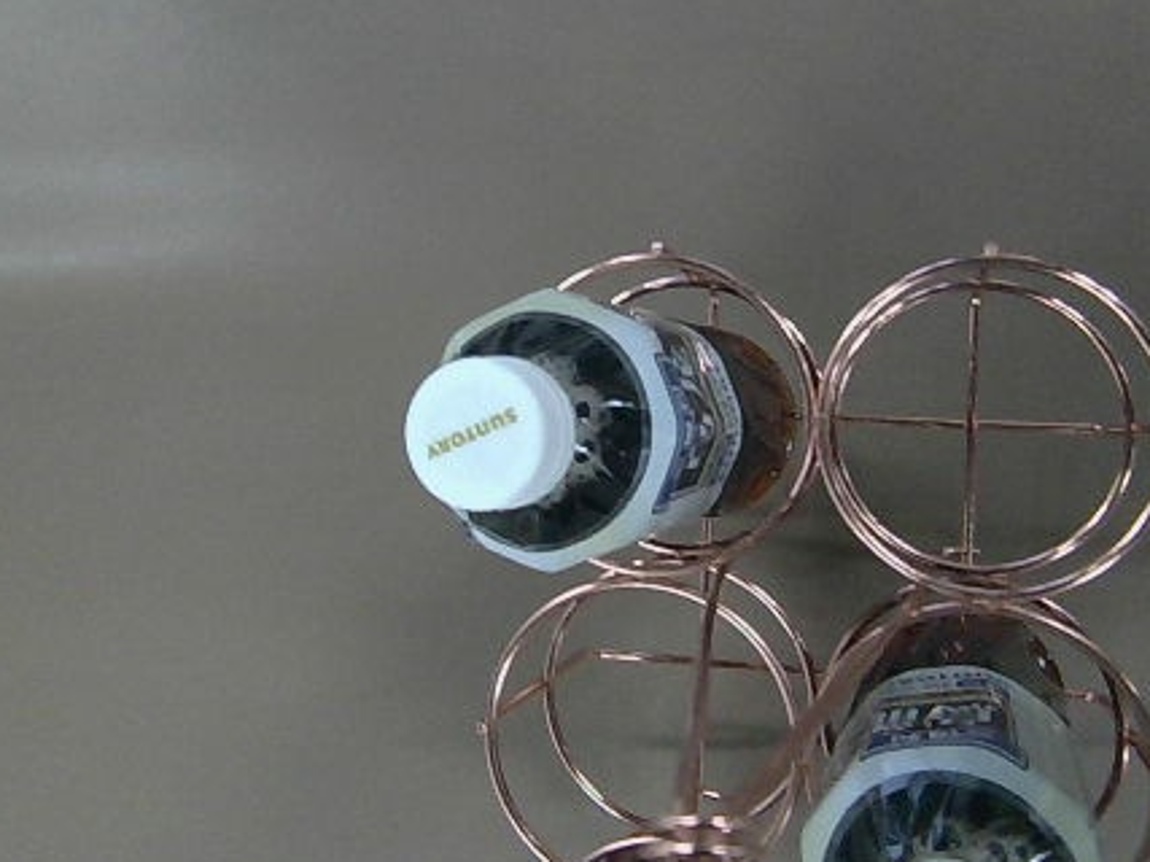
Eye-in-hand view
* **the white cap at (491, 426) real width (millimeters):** 42
